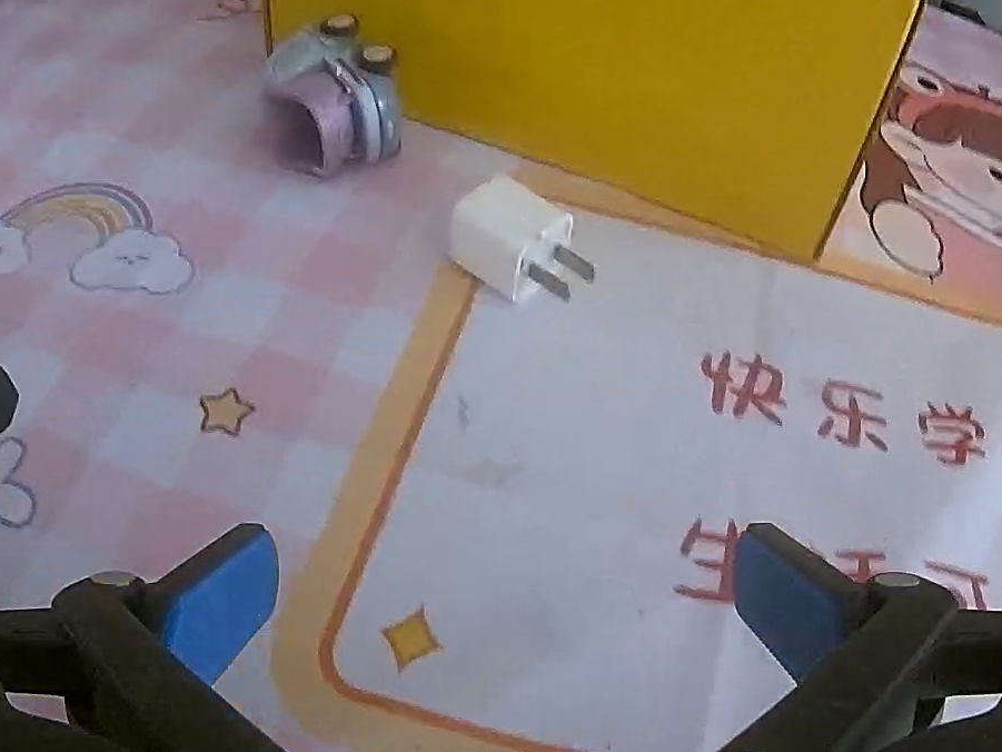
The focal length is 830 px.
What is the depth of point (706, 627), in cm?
19.6
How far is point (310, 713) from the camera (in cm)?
17.2
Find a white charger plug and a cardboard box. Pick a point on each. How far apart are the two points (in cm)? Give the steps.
White charger plug: at (506, 237), depth ≈ 25.0 cm
Cardboard box: at (692, 51), depth ≈ 25.6 cm
Difference across the image ≈ 8.8 cm
Depth difference = 25.6 - 25.0 = 0.6 cm
Distance = √(difference across the image² + depth difference²) = √(8.8² + 0.6²) = 8.8 cm
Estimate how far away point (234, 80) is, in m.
0.339
